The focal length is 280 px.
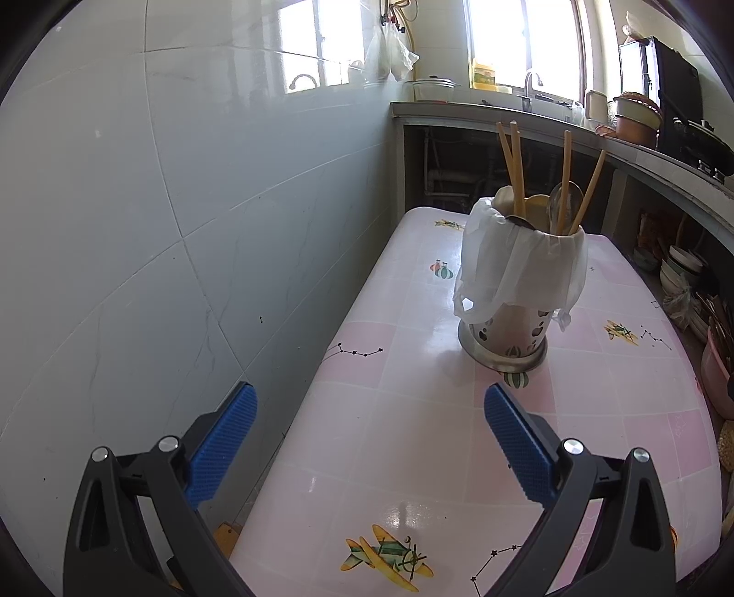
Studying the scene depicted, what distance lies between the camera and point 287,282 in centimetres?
62.6

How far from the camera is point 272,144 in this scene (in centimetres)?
46.3

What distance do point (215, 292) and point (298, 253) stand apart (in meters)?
0.258

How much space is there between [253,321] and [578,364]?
55.9cm

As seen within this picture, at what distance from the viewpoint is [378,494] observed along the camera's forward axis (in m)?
0.197

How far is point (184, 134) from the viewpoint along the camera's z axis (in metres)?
0.281

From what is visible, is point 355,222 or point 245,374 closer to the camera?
point 245,374

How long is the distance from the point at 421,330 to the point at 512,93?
5.628 feet

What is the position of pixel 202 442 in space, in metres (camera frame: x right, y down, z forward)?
(-0.050, 0.040, 0.068)

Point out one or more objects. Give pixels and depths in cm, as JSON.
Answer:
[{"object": "white plastic bag", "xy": [519, 262], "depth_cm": 20.5}]

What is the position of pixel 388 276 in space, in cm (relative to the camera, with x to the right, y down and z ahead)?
(3.3, -5.2, 44.3)

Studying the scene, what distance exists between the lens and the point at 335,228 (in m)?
0.795

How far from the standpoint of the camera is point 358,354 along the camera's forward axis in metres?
0.320

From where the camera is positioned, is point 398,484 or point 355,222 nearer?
point 398,484

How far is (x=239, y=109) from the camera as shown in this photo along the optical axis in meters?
0.357

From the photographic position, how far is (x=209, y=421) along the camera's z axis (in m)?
0.077

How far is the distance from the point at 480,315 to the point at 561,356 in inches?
6.09

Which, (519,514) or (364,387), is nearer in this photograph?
(519,514)
